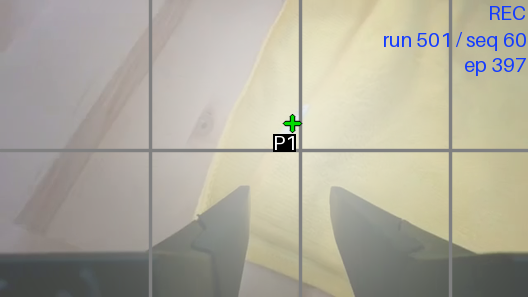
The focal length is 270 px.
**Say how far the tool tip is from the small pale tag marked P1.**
Something like 3.8 cm.

